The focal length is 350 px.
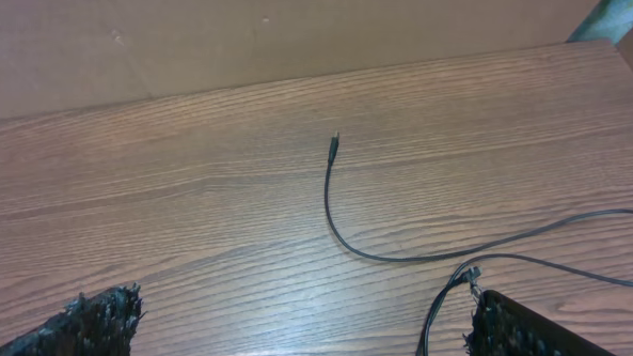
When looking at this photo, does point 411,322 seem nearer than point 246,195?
Yes

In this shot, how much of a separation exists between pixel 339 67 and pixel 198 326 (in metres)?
0.406

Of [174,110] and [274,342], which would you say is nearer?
[274,342]

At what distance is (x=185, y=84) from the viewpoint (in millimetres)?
519

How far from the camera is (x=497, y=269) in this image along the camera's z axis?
1.339ft

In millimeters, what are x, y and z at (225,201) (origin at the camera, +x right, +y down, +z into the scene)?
(-120, 31, 454)

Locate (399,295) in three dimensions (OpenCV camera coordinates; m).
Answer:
(0.095, 0.135, 0.398)

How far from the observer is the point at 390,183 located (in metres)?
0.460

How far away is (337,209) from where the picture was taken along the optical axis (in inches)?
17.55

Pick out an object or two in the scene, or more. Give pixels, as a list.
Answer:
- top strand [328, 207]

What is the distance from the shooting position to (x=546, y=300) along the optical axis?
0.392m

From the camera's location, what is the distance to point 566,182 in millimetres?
454

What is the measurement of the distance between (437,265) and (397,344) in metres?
0.101

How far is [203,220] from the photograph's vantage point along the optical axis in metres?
0.444

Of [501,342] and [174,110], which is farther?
[174,110]

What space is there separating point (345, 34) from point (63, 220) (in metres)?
0.455

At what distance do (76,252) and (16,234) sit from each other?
9.2 centimetres

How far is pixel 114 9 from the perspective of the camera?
1.313ft
